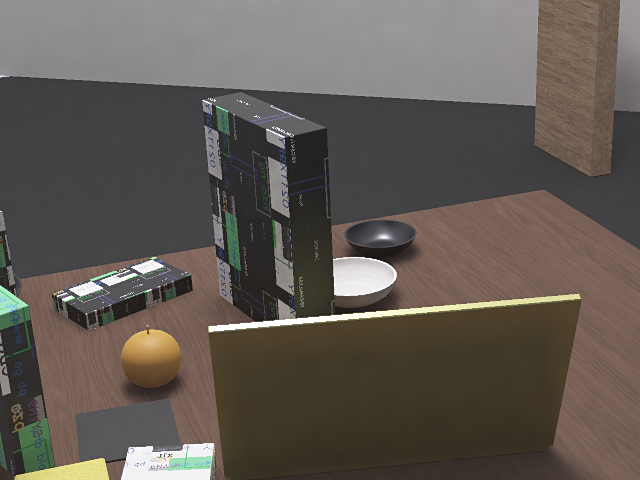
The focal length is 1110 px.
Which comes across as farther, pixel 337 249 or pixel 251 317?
pixel 337 249

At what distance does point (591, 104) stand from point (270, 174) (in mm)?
2749

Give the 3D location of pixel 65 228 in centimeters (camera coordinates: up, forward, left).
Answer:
(3.8, 367.5, 84.1)

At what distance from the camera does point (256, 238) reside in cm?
133.1

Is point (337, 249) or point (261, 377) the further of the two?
point (337, 249)

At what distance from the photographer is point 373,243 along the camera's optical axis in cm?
159.6

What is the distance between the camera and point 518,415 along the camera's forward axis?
1062 millimetres

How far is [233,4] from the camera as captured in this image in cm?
505.1

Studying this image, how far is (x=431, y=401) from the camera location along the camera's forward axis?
103.4cm

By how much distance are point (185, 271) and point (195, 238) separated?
2.007 meters

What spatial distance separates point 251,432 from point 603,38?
9.757 feet

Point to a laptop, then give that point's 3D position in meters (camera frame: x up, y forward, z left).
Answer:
(391, 386), at (-0.134, 1.014, -0.065)

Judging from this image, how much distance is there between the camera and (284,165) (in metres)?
1.225

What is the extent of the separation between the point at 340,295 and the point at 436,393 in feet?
1.205

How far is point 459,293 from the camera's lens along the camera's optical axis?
1441mm

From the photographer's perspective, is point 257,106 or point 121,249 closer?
point 257,106

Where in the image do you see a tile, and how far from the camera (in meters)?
[125, 430], 1.170 meters

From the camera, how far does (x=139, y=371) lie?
1.222 m

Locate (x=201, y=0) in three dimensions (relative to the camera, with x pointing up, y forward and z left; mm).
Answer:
(1099, 5102, 544)
